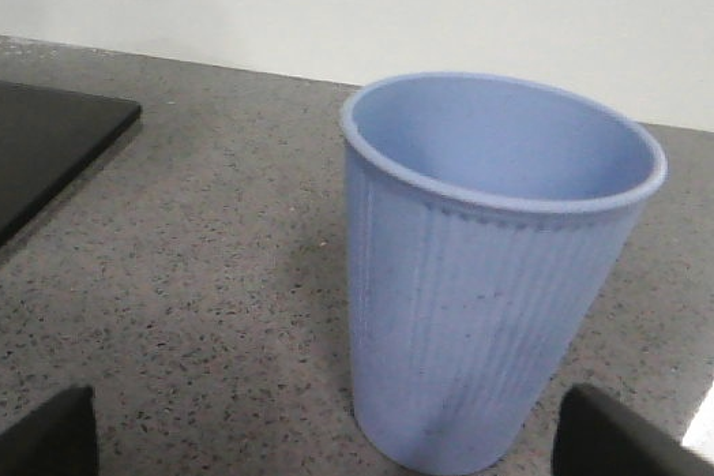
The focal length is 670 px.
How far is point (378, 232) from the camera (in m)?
0.167
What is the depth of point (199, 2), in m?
0.473
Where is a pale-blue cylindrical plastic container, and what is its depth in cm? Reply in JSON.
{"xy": [485, 236], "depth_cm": 14.7}
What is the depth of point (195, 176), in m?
0.361
